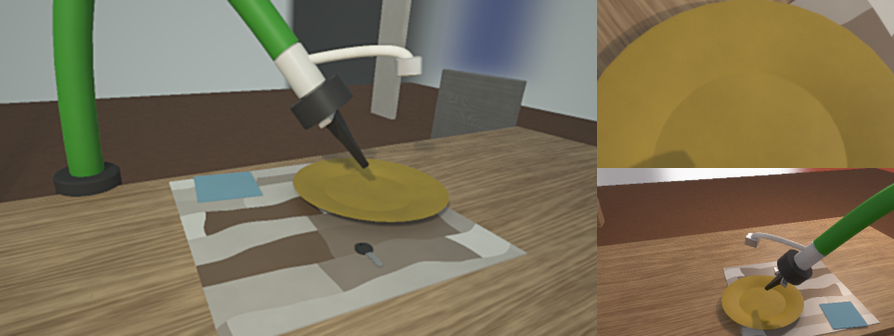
Operator: Work out how far the plate at (747, 113) is from the surface at (676, 71).
Robot: About 57 mm.
Operator: Please tell me the depth of the surface at (886, 17) as seen from the camera.
Robot: About 182 mm.
Operator: What's the depth to the plate at (747, 113)?
Robot: About 173 mm.
Operator: What is the distance between the camera and the surface at (676, 71)?
Robot: About 173 mm.
Operator: camera to the surface at (718, 161) distance pls
Robot: About 170 mm.
Operator: Find the depth of the surface at (782, 80).
Robot: About 175 mm.
Operator: Please verify whether the lens is less than 70 mm from the surface at (727, 133).
Robot: No.
